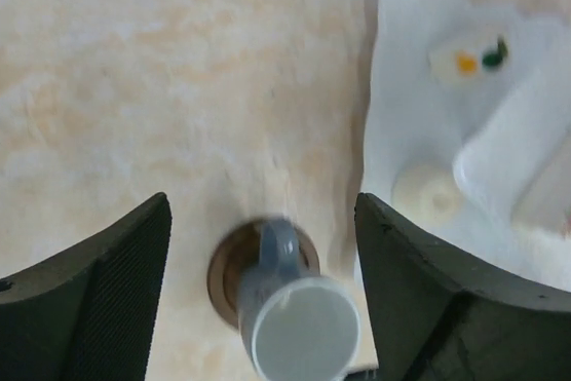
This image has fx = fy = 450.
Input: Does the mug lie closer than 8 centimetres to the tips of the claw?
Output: No.
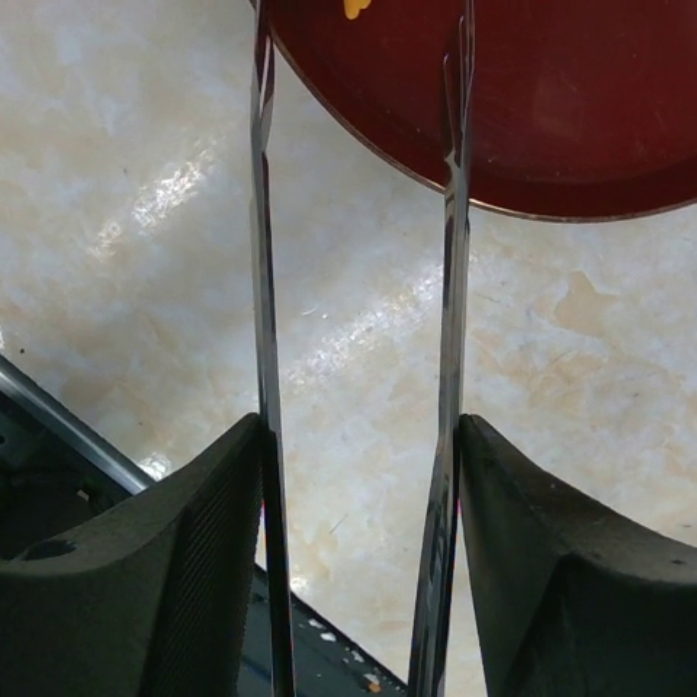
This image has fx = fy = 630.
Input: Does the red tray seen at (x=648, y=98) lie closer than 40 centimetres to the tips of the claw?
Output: Yes.
